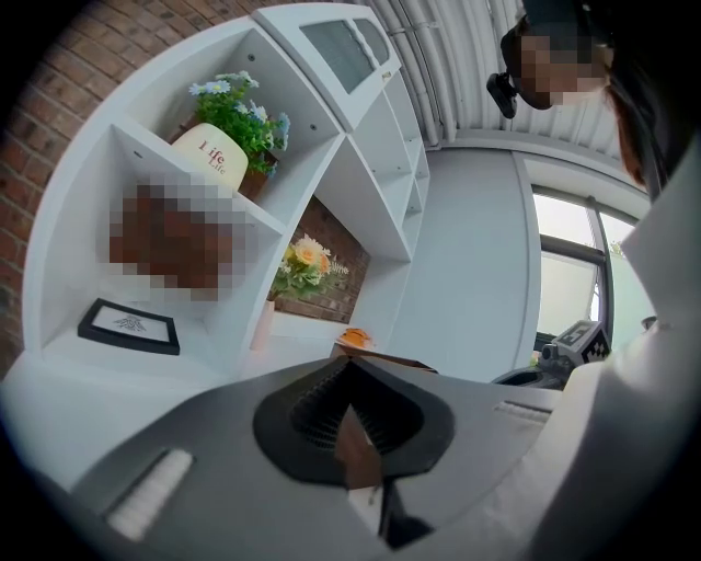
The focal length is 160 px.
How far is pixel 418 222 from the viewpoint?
34.90 inches

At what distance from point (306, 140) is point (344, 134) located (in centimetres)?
9.1

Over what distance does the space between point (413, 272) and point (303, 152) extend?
100.5cm

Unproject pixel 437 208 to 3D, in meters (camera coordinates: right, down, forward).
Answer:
(0.701, -0.549, 1.187)

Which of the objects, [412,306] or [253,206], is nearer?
[253,206]

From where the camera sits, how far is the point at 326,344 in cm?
63.5

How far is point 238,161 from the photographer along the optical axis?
7.34 inches

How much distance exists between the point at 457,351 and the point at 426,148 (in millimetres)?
1742

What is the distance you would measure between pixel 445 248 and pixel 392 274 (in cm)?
51.2

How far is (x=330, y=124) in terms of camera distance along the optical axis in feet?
0.832

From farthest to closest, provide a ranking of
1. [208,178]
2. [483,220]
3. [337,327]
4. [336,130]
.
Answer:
[483,220], [337,327], [336,130], [208,178]

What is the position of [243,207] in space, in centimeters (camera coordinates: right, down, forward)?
(-13.1, -8.5, 17.4)

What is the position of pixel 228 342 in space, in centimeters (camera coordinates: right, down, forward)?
(-19.6, 10.6, 22.0)

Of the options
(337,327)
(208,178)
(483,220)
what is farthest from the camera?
(483,220)

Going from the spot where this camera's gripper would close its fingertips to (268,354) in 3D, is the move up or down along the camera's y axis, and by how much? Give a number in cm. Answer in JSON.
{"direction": "down", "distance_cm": 13.6}

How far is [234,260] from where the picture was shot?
296mm

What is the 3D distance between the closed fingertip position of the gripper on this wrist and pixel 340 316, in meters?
0.891

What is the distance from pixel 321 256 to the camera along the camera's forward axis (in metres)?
0.342

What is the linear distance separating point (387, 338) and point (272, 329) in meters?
0.548

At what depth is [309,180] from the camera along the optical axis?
24.9cm

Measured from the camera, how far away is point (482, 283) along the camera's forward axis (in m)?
0.884

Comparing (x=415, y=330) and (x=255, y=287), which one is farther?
(x=415, y=330)

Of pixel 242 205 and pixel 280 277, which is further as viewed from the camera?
pixel 280 277

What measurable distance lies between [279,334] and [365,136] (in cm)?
82.5

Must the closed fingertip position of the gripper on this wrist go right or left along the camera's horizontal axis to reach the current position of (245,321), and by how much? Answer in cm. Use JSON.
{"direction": "left", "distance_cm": 15.9}

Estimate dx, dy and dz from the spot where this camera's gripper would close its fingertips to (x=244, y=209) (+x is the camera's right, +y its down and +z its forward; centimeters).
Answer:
(-14.0, -13.7, 6.7)

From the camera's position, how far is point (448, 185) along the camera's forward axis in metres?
1.206
